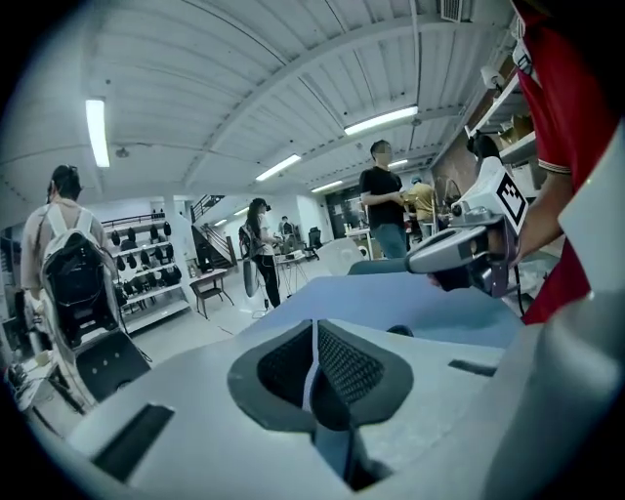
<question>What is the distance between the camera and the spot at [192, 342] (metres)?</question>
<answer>1.43 metres.</answer>
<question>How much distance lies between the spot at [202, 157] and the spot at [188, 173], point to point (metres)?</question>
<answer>0.78 metres.</answer>
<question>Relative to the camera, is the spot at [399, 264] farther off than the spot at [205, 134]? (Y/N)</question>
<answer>N.</answer>
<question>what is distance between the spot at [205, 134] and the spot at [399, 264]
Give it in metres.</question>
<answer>3.06 metres.</answer>
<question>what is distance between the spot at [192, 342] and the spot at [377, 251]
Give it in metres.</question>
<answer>4.03 metres.</answer>
